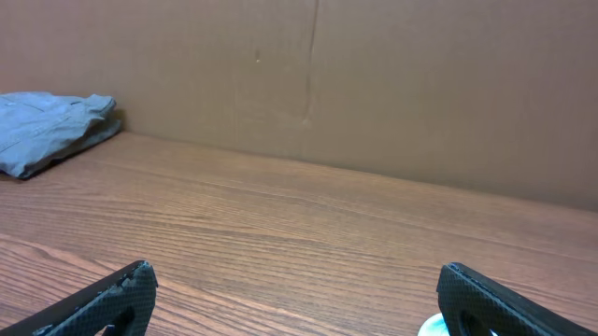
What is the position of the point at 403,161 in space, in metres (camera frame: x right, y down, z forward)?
(0.214, -0.010, 0.607)

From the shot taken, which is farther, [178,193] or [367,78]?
[367,78]

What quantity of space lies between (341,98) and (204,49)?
0.285 meters

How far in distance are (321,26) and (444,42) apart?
0.676ft

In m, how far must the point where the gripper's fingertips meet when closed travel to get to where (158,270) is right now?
0.302

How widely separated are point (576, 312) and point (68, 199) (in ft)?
2.212

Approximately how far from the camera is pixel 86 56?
2.169 feet

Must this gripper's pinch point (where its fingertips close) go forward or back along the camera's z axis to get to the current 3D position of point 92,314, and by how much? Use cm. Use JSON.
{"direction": "back", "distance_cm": 2.8}

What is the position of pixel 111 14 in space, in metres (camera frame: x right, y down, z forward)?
(-0.371, -0.306, 0.603)

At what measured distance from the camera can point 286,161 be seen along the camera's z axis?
65.0 centimetres

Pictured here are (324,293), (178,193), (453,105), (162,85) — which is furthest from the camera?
(162,85)

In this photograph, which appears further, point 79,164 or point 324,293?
point 79,164

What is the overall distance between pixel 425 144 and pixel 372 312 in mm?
373

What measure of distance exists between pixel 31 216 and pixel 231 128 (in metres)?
0.365

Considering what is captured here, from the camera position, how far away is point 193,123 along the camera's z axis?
0.675 m

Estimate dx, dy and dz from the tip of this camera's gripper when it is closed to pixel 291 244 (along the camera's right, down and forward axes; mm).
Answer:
(-5, 68, 308)

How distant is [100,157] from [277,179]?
0.351 meters

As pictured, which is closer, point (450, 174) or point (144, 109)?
point (450, 174)

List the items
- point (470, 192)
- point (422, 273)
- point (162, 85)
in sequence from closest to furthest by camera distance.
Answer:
point (422, 273) → point (470, 192) → point (162, 85)

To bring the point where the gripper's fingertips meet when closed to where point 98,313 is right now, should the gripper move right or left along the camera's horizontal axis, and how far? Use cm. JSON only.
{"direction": "left", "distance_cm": 4.5}

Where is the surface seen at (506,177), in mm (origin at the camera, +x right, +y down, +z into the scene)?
(403, 21, 576)

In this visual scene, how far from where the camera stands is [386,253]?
400mm

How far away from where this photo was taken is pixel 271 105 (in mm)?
613

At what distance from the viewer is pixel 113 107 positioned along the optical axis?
667mm

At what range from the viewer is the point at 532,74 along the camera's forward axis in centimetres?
49.2

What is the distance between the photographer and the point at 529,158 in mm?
551

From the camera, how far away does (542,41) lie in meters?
0.470
